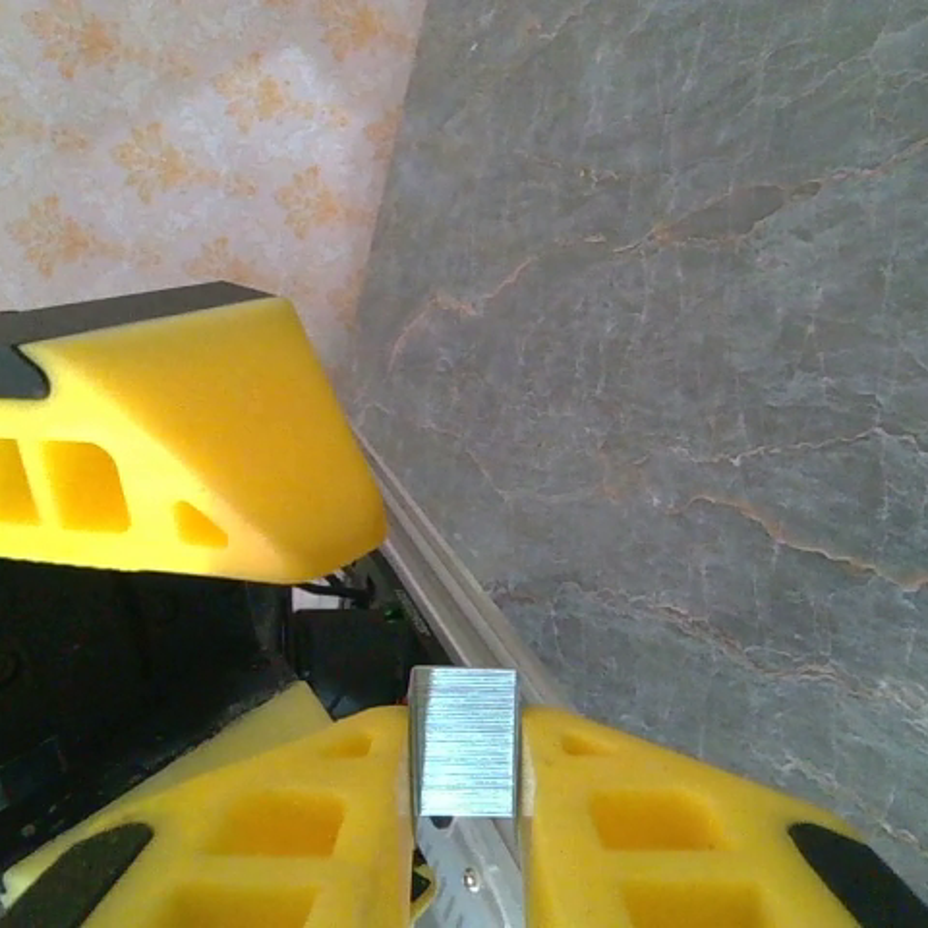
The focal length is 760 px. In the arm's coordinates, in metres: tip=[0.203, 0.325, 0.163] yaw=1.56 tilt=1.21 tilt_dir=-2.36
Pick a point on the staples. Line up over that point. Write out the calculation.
Staples: at (464, 741)
Going straight down, the gripper lands: right of the image
Error right in the image ≈ 0.006 m (measured parallel to the ground, though from here the point appears left of the landing spot)
Error up in the image ≈ 0.000 m
Image right, in the arm's axes = (cos(yaw), sin(yaw)) = (cos(1.56), sin(1.56)) = (0.011, 1.000)
Image up, in the arm's axes = (-sin(yaw), cos(yaw)) = (-1.000, 0.011)
Move = error right × image right + error up × image up = 0.006 × (0.011, 1.000) + 0.000 × (-1.000, 0.011) = (0.000, 0.006) m
Target = tip + move = (0.203, 0.325) + (0.000, 0.006) = (0.203, 0.331) m
Distance to move = √(0.000² + 0.006²) = 0.006 m
Already lined up (within 0.02 m)? 0.006 < 0.02, so yes
